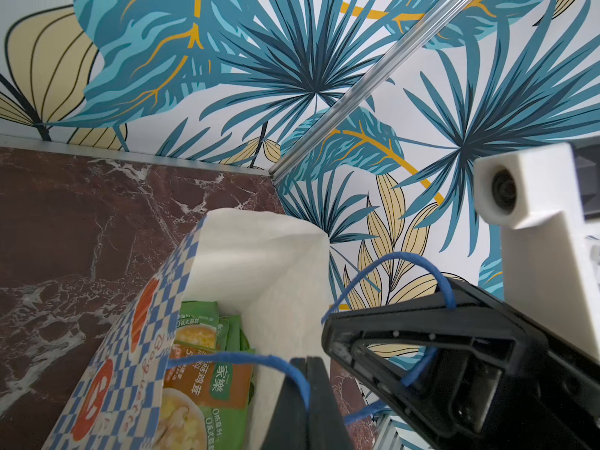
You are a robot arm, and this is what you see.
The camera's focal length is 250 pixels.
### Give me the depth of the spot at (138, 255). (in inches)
16.3 in

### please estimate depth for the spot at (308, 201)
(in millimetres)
786 mm

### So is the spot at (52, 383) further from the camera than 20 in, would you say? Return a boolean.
False

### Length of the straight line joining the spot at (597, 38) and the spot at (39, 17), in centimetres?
79.9 cm

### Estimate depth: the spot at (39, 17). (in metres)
0.290 m

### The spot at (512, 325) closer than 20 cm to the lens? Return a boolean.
True

